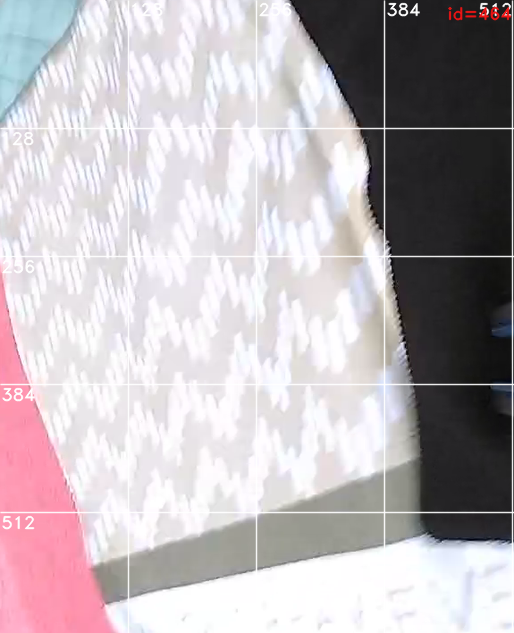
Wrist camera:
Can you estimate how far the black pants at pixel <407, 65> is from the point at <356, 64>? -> 22 mm
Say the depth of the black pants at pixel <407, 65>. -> 188 mm
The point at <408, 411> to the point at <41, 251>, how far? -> 256 mm
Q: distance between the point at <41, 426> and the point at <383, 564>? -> 240 mm
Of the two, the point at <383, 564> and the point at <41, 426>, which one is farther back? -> The point at <41, 426>
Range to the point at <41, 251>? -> 380 mm
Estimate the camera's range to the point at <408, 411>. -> 204 mm
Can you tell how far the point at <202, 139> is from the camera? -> 279 mm
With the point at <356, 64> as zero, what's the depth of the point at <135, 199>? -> 115 mm
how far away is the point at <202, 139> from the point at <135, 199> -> 56 mm
